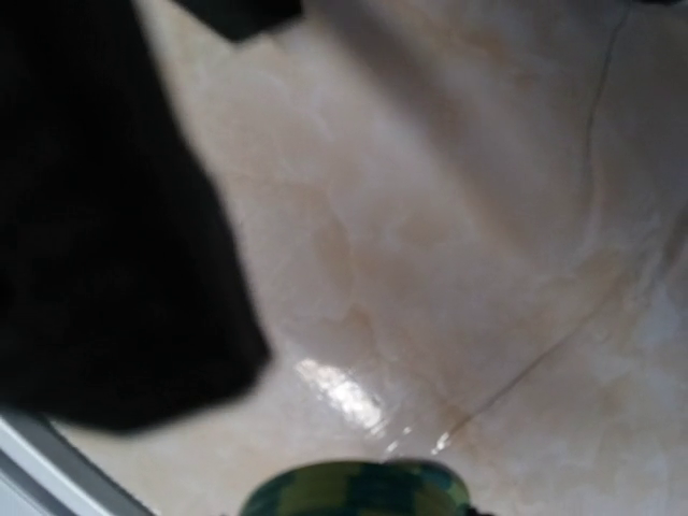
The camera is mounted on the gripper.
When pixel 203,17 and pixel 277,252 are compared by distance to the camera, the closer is pixel 203,17.
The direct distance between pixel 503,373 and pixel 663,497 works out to 7.9cm.
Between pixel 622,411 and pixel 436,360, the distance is 6.0cm.
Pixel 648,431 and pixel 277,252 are 12.1cm apart.
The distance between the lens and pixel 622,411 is 14.5cm.
